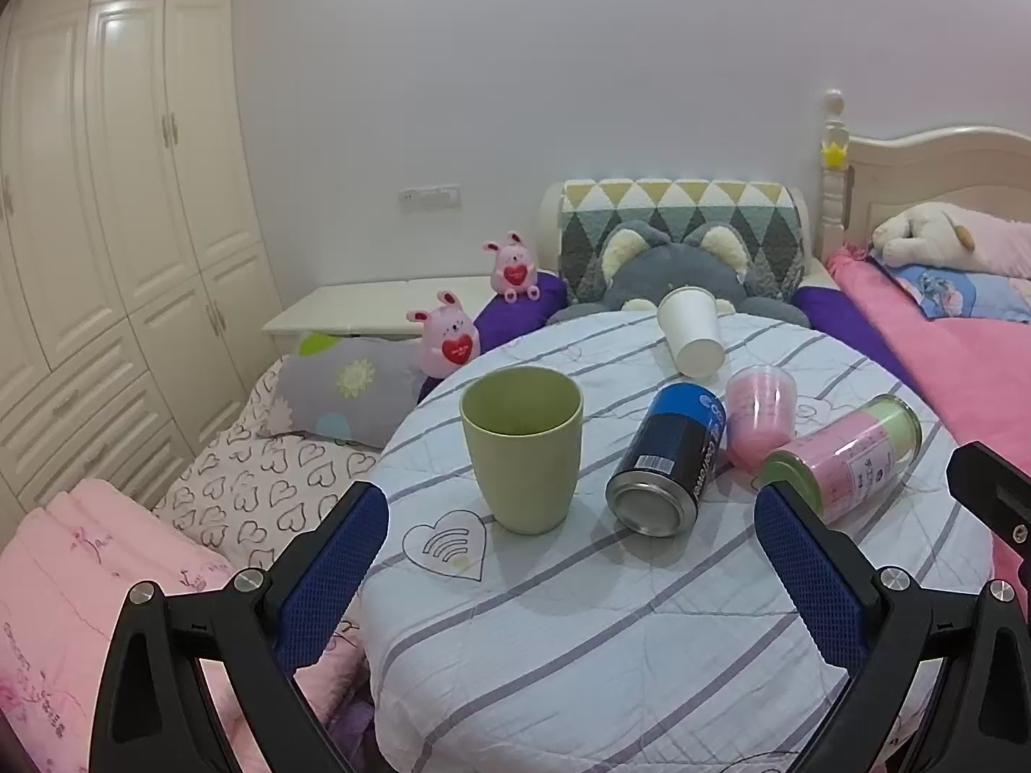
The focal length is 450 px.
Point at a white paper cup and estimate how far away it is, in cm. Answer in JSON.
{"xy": [688, 316], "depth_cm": 45.9}
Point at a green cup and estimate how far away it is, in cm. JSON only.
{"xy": [519, 415], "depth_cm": 31.3}
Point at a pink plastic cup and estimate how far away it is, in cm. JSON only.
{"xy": [760, 394], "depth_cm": 32.7}
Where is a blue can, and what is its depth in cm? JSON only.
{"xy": [656, 486], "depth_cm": 26.5}
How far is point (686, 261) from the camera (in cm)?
100.2
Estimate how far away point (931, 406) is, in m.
0.589
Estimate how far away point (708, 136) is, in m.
1.121
